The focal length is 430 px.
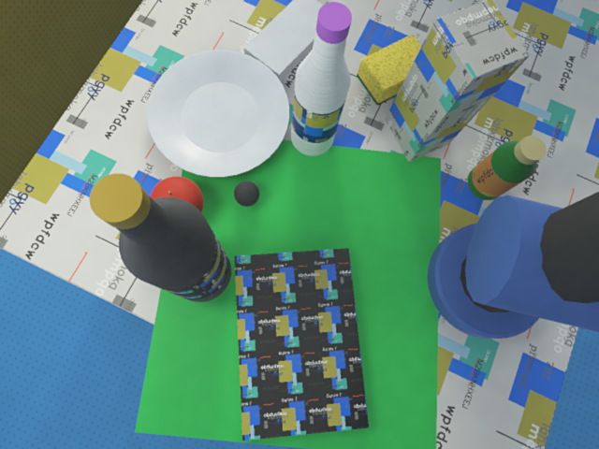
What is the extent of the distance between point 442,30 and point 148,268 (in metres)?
0.348

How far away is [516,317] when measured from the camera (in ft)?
1.684

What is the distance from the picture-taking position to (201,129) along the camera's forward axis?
0.585 metres

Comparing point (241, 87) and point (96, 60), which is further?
point (96, 60)

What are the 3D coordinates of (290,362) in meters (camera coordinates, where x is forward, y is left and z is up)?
(0.505, 0.010, -0.163)

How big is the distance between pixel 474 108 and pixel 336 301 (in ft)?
0.917

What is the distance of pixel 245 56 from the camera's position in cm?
60.0

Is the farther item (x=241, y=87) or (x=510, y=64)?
(x=241, y=87)

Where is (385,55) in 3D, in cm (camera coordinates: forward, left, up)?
(59.1, -11.8, 23.3)

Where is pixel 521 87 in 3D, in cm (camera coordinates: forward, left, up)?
(63.6, -33.0, 20.4)

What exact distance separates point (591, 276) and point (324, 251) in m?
0.289

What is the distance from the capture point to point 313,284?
530mm

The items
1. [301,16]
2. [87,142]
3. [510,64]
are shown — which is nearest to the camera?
[510,64]

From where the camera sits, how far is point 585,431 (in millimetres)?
1302

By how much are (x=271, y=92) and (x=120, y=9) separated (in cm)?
42.8

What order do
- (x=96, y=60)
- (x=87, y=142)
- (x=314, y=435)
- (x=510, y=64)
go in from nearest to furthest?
(x=510, y=64)
(x=314, y=435)
(x=87, y=142)
(x=96, y=60)

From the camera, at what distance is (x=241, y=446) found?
123.8 cm

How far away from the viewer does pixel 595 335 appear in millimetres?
1378

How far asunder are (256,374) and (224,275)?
12.4 cm

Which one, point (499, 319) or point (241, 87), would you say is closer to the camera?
point (499, 319)

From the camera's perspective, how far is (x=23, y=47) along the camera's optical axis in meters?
0.642

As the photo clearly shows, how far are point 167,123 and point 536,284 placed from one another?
0.474 metres

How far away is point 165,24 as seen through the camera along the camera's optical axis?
0.629 m
